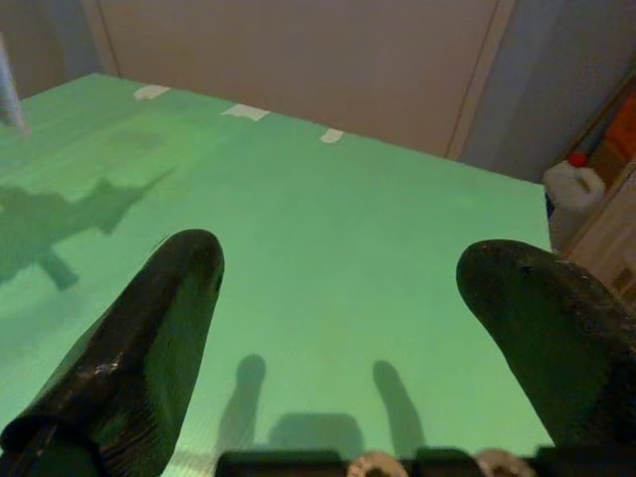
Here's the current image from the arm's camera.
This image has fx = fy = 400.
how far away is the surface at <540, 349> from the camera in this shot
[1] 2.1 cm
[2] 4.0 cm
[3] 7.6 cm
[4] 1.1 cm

3

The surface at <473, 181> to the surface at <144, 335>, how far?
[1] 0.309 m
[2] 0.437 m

2

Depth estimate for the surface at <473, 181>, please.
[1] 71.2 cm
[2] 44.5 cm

2

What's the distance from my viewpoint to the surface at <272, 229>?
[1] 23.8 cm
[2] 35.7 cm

2

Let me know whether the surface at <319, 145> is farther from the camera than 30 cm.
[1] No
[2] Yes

2

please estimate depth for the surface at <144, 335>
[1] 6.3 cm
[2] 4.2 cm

1

